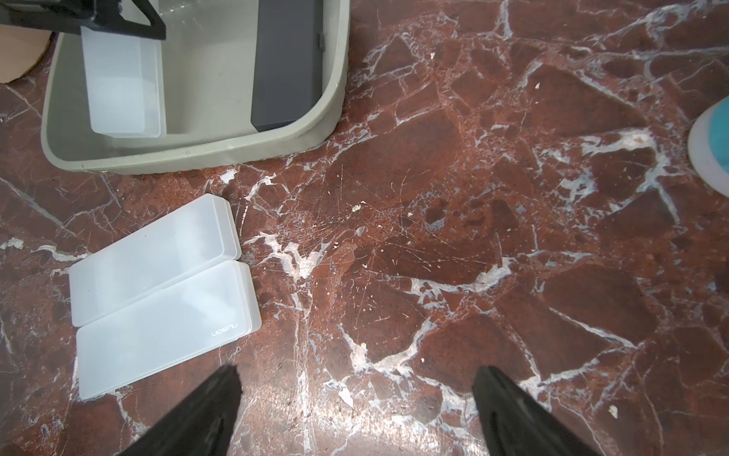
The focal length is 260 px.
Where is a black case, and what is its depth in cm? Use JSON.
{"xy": [288, 59], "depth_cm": 26.4}
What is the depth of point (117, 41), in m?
0.261
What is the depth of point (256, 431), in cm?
23.8
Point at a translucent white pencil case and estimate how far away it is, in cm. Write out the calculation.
Location: (122, 90)
Edges: (86, 84), (163, 79)
Span in the image = sqrt((163 - 86)^2 + (84 - 79)^2) = 77 px
True span: about 7.8 cm
Depth = focal length * true span / span in the image = 260 * 7.8 / 77 = 26.3 cm
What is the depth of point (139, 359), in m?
0.252
